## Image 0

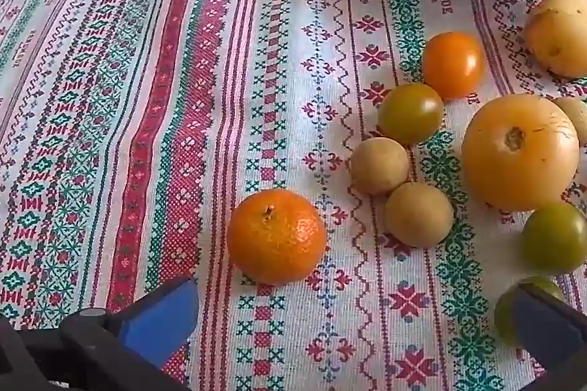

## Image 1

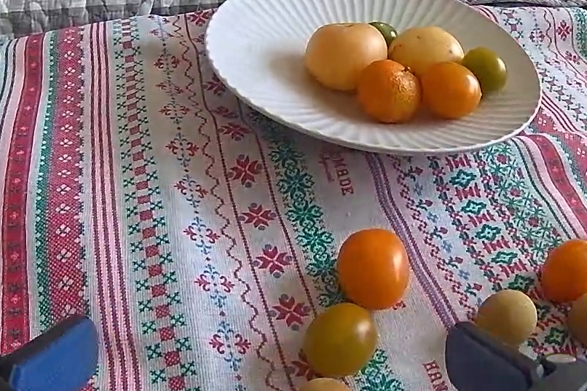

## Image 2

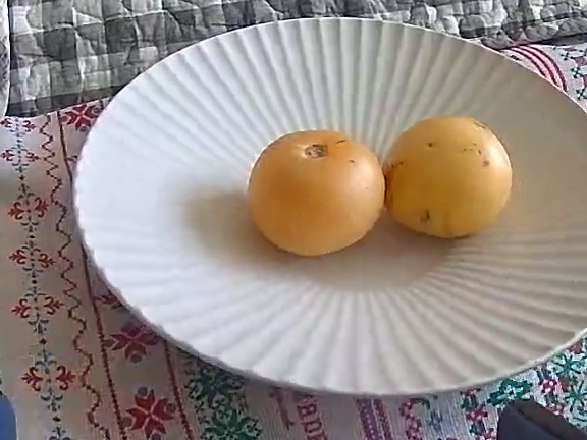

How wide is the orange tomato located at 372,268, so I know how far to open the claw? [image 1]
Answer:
Roughly 0.032 metres
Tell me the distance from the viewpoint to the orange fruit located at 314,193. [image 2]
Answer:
Roughly 0.271 metres
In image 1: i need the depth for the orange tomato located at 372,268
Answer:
Roughly 0.230 metres
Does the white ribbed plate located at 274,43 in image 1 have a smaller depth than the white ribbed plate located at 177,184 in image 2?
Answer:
No
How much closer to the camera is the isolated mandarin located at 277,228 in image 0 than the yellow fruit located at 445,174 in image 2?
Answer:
0.098 metres
